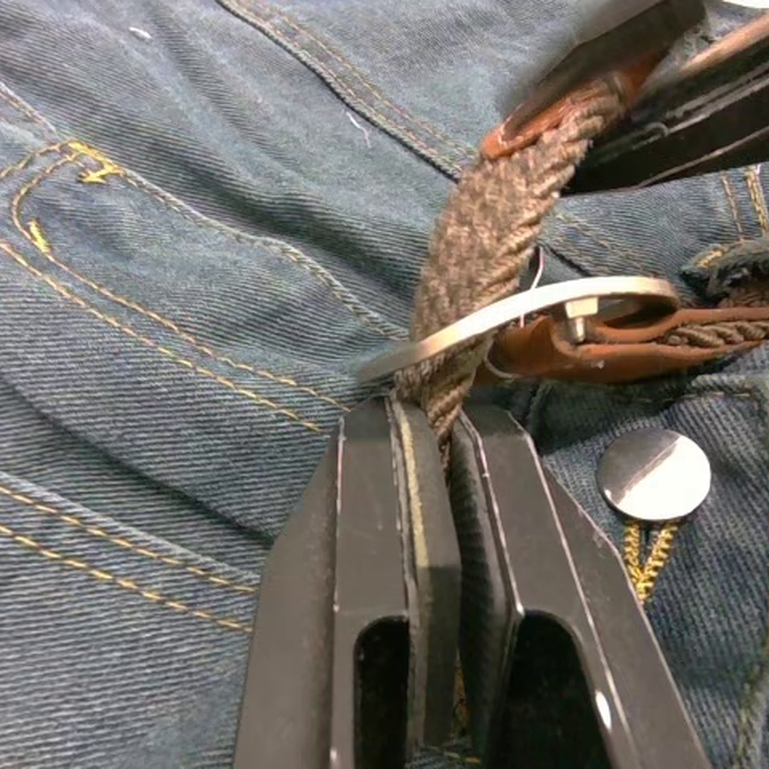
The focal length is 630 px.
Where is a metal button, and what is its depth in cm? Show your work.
Location: (654, 475)
Endpoints: (596, 474), (710, 474)
Span in pixels = 710 - 596 = 114 px
Actual span ~ 1.6 cm
Depth = focal length * actual span / span in pixels = 630 * 1.6 / 114 = 8.8 cm
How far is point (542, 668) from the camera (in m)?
0.06
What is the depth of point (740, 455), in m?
0.09
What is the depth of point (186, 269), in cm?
13.3
